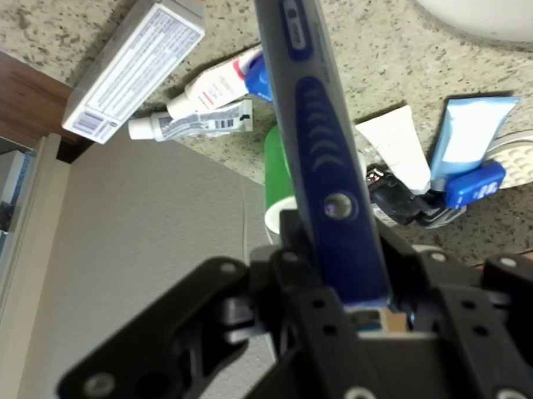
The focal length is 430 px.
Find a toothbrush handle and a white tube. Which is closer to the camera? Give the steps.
Toothbrush handle: at (330, 188), depth ≈ 14.0 cm
White tube: at (387, 131), depth ≈ 36.0 cm
Depths: 14.0 < 36.0
Closer: toothbrush handle
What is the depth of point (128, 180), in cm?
131.4
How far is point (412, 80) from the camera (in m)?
0.327
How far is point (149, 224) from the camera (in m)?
1.113
